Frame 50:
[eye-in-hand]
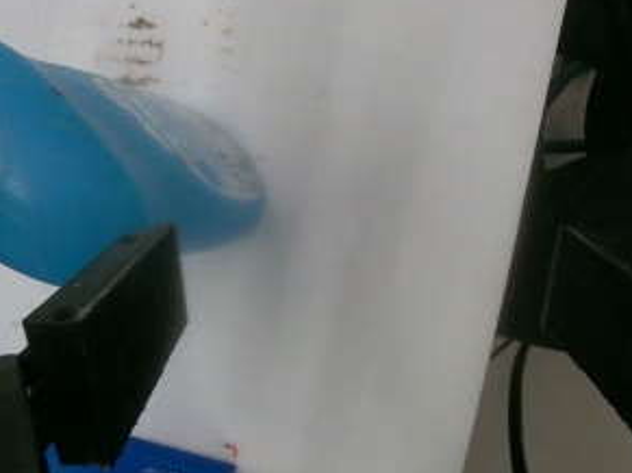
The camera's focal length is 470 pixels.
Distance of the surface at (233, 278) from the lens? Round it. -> About 0.29 m.
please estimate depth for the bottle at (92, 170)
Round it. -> Maybe 0.13 m.
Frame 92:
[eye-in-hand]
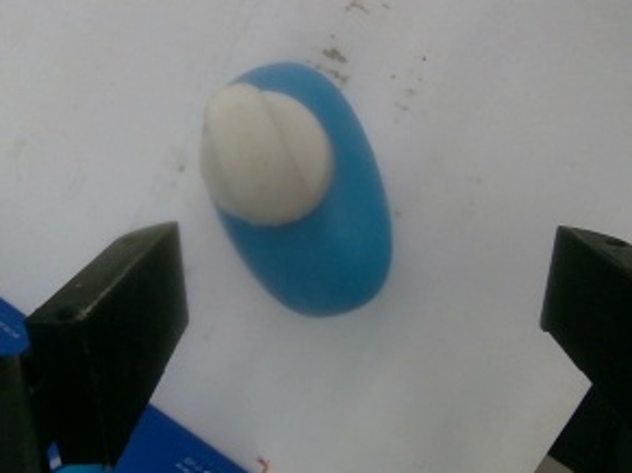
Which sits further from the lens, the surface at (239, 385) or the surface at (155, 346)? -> The surface at (239, 385) is the farther one.
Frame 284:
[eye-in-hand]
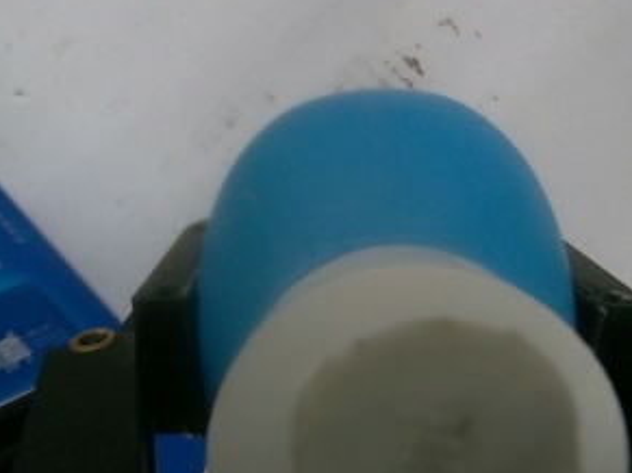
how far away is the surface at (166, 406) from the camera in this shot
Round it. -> Estimated at 0.08 m.
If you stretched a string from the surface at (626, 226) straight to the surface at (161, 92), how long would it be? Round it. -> About 0.32 m.
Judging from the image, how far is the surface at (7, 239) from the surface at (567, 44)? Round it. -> Best guess: 0.37 m.
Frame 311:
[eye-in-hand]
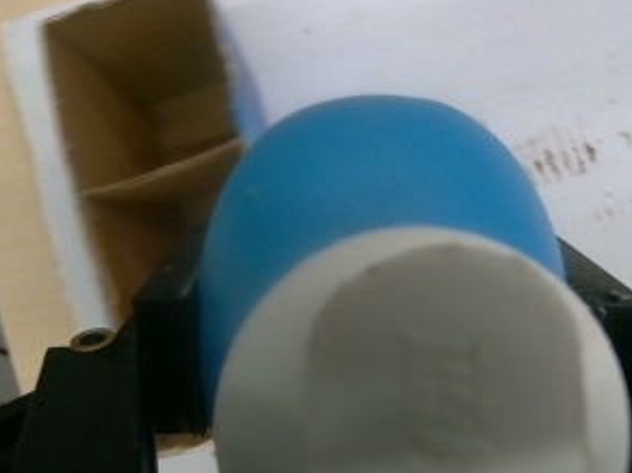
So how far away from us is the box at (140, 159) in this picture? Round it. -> Maybe 0.37 m.
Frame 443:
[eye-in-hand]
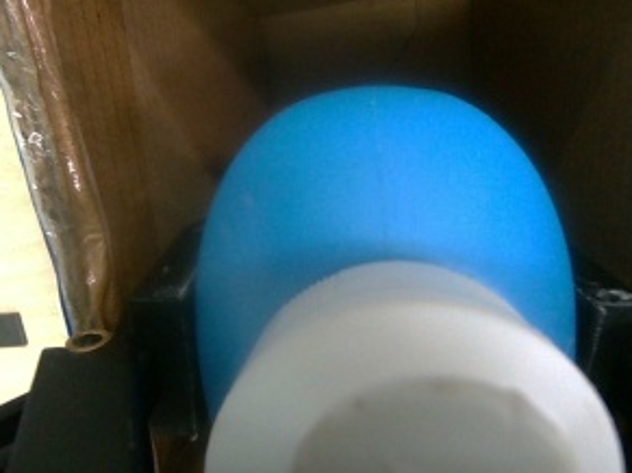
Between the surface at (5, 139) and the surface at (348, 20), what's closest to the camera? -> Closer: the surface at (348, 20)
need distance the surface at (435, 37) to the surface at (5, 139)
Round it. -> That's roughly 0.23 m.
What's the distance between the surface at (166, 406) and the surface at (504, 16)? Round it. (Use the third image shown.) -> Close to 0.31 m.
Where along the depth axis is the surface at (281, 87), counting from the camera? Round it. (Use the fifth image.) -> Maybe 0.22 m.
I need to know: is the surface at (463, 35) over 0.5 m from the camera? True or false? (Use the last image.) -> false
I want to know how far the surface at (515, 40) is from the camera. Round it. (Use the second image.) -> Estimated at 0.28 m.
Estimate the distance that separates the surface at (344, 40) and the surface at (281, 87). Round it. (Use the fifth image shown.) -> Just about 0.04 m.
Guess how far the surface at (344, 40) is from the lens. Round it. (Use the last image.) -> The camera is 0.21 m from the surface at (344, 40).
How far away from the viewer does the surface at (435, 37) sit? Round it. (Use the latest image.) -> 0.21 m, roughly.
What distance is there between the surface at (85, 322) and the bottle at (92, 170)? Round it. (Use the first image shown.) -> Around 0.08 m.
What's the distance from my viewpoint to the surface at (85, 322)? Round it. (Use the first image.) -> Approximately 0.07 m.
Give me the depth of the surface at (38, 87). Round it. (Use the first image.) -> 0.13 m, roughly.
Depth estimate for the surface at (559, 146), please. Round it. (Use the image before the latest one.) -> 0.40 m or so.
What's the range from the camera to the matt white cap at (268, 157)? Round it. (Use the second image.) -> 0.11 m, roughly.
